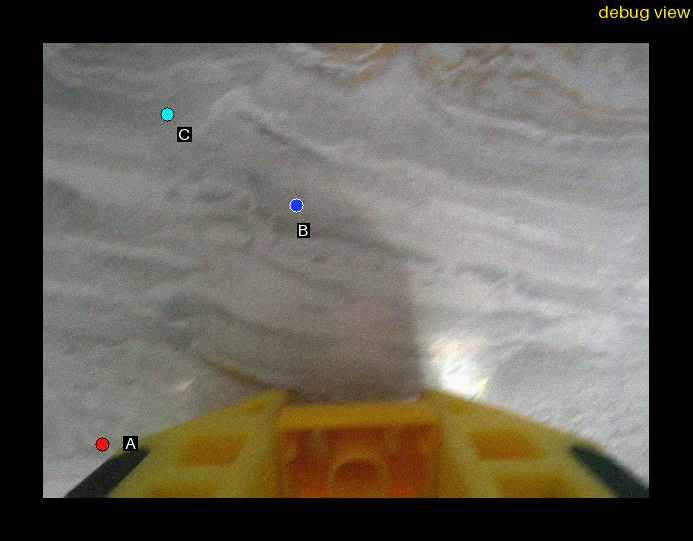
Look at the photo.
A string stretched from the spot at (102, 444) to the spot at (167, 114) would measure 78 millimeters.
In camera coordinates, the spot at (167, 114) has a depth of 75 millimeters.
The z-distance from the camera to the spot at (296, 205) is 84 millimeters.
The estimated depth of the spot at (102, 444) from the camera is 88 millimeters.
